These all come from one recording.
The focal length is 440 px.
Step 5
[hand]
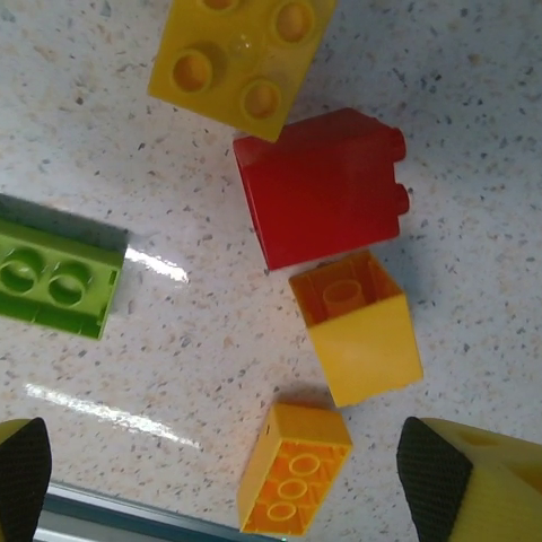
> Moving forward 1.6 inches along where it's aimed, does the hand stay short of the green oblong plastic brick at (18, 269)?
Yes
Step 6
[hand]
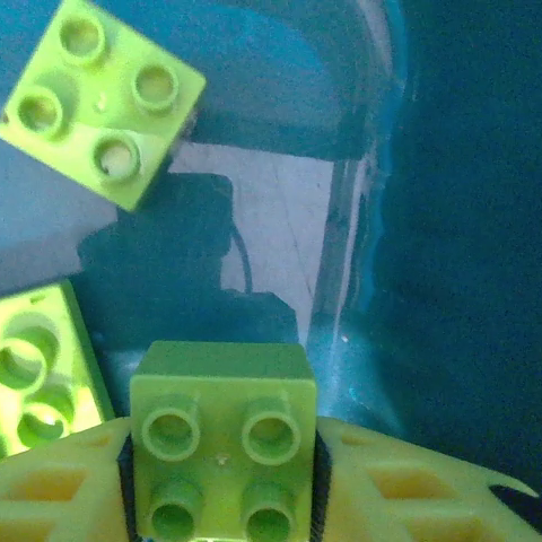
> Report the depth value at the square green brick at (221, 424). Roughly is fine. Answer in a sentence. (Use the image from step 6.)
Measured from the camera, the square green brick at (221, 424) is 3 inches away.
